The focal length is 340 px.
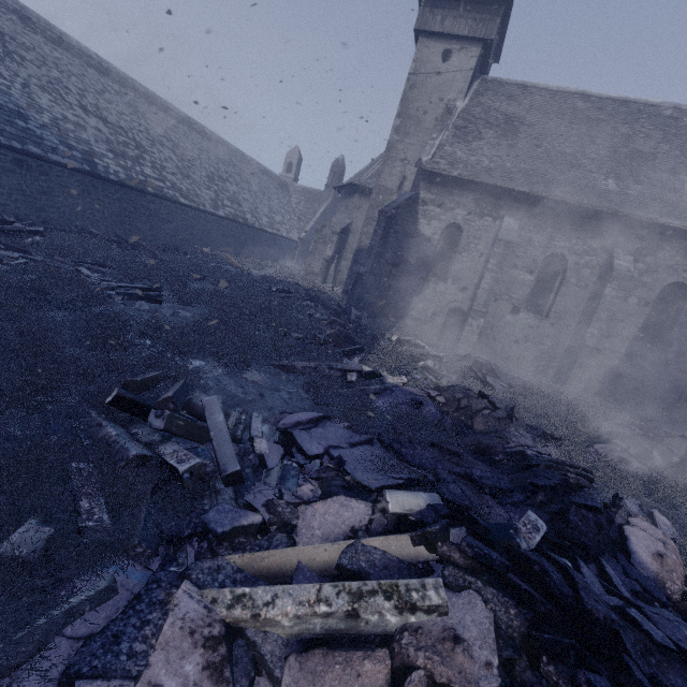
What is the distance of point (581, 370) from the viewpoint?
521 inches

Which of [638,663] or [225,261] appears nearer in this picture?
[638,663]

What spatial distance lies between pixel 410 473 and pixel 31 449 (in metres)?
3.69

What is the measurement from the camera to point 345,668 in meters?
1.94

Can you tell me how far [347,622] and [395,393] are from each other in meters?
4.44

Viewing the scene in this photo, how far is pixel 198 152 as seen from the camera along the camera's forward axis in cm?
2419

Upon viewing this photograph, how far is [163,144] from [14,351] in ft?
70.5

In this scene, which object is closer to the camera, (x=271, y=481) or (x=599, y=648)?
(x=599, y=648)

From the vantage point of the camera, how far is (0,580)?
201 centimetres

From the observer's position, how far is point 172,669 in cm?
181

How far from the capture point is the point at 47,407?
3.66 meters

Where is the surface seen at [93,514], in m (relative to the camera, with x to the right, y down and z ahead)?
(-1.67, 1.15, 2.30)

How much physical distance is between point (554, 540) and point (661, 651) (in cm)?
97

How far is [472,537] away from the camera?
9.45ft

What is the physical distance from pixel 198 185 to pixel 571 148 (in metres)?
20.4

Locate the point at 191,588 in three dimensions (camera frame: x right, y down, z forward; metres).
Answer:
(-0.99, 1.60, 2.25)

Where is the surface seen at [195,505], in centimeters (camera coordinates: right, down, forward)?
(-129, 141, 300)

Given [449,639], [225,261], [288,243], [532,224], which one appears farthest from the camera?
[288,243]

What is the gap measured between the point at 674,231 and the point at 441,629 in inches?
674

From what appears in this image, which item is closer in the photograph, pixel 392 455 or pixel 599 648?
pixel 599 648

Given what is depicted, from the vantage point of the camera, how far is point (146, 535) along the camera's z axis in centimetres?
248

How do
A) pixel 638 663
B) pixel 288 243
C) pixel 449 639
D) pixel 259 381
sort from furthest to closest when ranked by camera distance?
pixel 288 243
pixel 259 381
pixel 638 663
pixel 449 639

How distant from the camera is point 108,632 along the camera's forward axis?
1.92 meters
